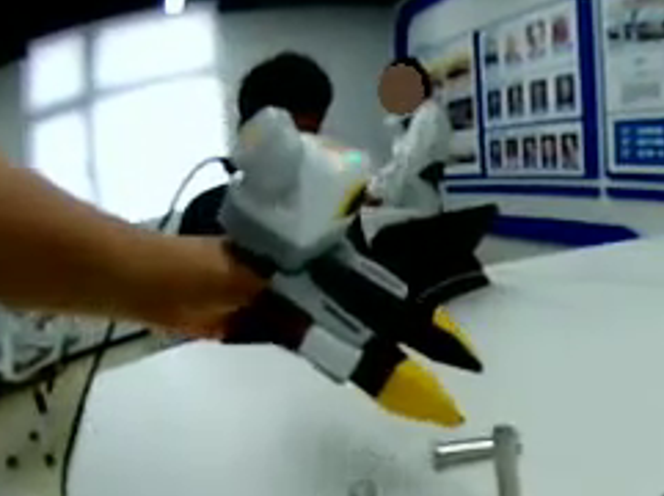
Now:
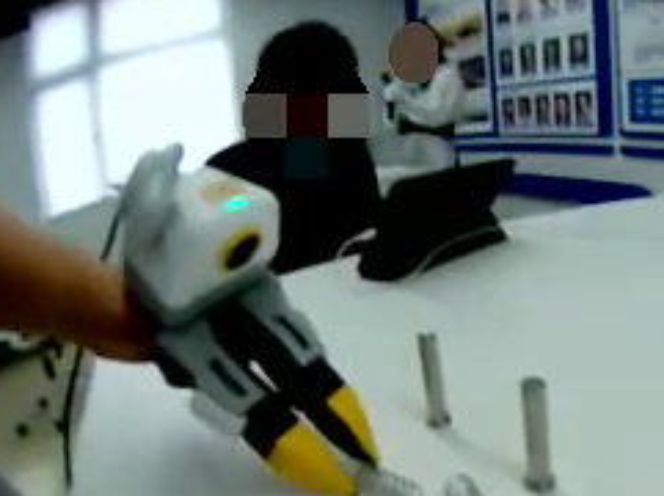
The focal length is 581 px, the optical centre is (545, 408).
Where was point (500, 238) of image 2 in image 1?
[482, 283]
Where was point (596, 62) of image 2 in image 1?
[582, 103]
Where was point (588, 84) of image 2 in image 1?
[574, 125]
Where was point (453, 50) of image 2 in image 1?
[442, 91]
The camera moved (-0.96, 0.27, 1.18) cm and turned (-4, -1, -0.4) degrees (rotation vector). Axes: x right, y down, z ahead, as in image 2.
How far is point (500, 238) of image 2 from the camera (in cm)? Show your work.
Same point in image 1: (482, 283)
Lens distortion: small
Corrected for the turn = (482, 283) rotated by (4, 1, 0.4) degrees = (492, 240)
Disparity in x = 492 − 500 = -8 px, too small to triangulate
Estimated depth ≈ 79.2 cm
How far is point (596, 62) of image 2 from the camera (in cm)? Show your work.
Same point in image 1: (582, 103)
Lens distortion: too large to triangulate
Estimated depth ≈ 269.0 cm
